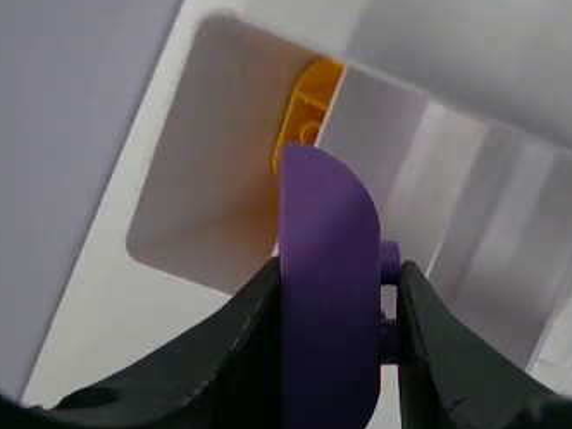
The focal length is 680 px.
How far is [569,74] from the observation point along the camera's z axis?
296mm

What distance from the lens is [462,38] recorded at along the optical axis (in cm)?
31.6

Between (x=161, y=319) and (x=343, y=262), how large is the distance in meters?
0.30

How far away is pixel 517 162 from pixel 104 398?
0.27 m

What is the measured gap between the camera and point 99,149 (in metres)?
0.41

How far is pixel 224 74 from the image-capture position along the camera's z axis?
0.25 metres

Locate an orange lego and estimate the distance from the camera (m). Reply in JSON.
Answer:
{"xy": [310, 104], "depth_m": 0.297}

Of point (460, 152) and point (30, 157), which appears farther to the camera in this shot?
point (30, 157)

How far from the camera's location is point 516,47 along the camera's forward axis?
1.002ft

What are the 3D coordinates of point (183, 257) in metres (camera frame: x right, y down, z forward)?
(-0.038, 0.016, 0.260)

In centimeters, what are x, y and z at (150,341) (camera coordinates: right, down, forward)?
(-7.9, 7.6, 41.8)

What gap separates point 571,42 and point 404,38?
0.265 feet

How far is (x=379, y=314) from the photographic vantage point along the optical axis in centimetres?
13.0

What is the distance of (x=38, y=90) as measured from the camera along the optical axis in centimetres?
38.2

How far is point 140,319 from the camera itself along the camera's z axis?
42.0cm

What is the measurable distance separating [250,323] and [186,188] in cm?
16.4

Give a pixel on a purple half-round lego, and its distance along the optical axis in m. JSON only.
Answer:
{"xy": [323, 343], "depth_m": 0.127}

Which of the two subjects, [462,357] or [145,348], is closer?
[462,357]

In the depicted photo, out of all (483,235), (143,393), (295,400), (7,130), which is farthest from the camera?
(7,130)
